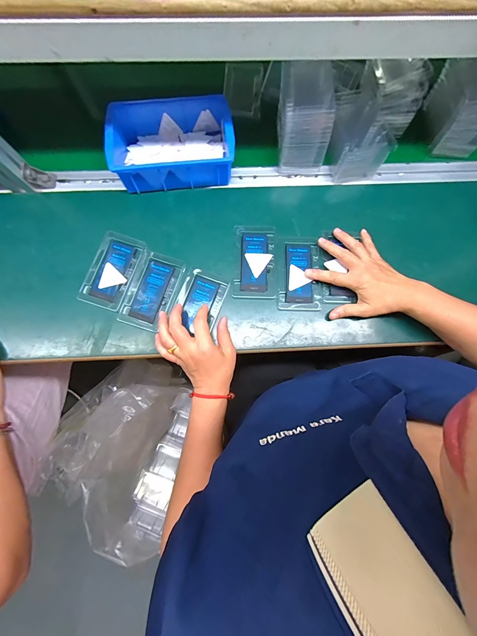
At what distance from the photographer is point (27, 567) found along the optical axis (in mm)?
379

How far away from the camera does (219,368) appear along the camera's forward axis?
1.262 feet

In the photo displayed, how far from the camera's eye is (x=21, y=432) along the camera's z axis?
558mm

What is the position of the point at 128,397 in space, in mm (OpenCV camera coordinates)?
(-240, 173, 582)

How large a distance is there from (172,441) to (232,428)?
1.122 feet

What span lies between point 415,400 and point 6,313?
0.575 metres

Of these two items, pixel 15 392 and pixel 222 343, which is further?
pixel 15 392

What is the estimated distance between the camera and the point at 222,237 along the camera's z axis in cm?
46.3

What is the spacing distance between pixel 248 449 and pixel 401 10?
18.90 inches

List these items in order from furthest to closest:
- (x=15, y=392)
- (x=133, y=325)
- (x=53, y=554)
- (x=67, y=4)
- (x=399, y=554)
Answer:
(x=53, y=554) → (x=15, y=392) → (x=133, y=325) → (x=67, y=4) → (x=399, y=554)

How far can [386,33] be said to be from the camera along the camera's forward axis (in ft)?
0.997

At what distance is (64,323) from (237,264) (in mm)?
297

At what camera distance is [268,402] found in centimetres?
29.2

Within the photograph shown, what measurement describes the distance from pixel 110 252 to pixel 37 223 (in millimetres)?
143

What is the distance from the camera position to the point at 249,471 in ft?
0.676

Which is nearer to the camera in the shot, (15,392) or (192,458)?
(192,458)

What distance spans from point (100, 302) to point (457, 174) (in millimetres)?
690

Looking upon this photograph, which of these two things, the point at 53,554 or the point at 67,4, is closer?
the point at 67,4

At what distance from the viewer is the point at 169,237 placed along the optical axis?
18.36 inches

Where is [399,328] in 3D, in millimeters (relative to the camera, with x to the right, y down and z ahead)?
(270, 18, 446)

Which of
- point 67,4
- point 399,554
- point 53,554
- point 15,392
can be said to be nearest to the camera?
point 399,554

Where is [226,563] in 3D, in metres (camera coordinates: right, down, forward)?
(-0.007, 0.138, 0.149)

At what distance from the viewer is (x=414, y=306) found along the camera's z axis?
1.307ft
